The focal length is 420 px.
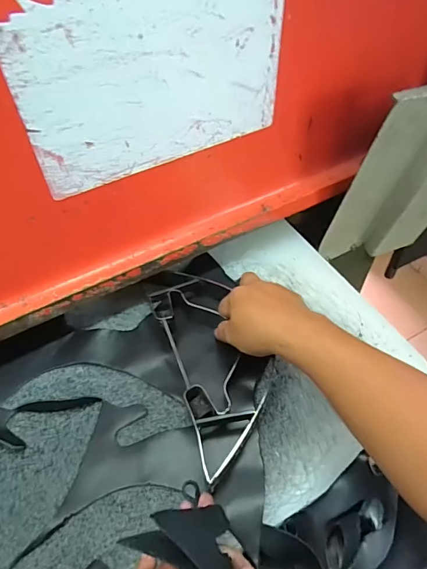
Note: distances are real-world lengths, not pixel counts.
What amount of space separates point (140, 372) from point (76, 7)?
0.339m

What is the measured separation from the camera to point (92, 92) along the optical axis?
342mm

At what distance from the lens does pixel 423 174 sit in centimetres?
53.9

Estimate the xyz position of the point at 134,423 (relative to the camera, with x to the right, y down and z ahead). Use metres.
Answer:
(-0.081, 0.143, 0.431)

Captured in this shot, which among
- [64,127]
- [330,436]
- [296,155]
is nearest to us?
[64,127]

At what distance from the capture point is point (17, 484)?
0.395 meters

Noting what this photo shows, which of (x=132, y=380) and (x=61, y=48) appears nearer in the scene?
(x=61, y=48)

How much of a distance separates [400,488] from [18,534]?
1.058 ft

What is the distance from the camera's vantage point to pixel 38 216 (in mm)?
388

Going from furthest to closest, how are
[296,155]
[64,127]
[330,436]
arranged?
[296,155] > [330,436] > [64,127]

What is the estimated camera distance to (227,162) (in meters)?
0.501

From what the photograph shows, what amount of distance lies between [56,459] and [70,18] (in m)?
0.380

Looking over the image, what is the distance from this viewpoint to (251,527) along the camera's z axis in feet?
1.199

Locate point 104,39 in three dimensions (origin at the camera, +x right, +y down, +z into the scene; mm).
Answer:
(-83, -186, 319)

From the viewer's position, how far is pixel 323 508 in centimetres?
39.1

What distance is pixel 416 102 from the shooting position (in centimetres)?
42.9

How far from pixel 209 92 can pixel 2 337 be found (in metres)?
0.325

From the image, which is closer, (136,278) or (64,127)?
(64,127)

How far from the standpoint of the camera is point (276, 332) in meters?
0.379

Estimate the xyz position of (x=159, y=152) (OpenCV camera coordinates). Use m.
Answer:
(-0.053, -0.130, 0.413)

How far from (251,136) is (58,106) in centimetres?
22.9

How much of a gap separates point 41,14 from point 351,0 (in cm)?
30.6

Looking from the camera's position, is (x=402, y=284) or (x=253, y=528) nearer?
(x=253, y=528)
